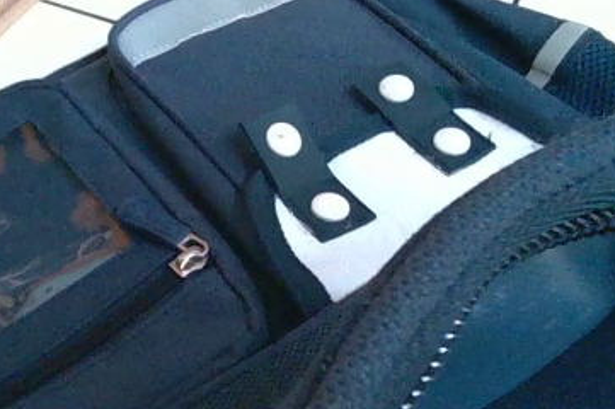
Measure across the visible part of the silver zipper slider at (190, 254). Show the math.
Physical size ~ 1.6 cm
Opposite edges: (174, 271), (205, 240)
Size in the image = sqrt((205 - 174)**2 + (271 - 240)**2) = 44 px
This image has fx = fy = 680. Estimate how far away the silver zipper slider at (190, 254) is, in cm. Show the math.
Distance = focal length * physical size / size in the image = 680 * 1.6 / 44 = 24.7 cm
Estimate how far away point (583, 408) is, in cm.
21.6
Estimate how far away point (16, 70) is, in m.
0.437
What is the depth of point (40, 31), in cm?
45.8
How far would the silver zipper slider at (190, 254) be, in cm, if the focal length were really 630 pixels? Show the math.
Distance = focal length * physical size / size in the image = 630 * 1.6 / 44 = 22.9 cm
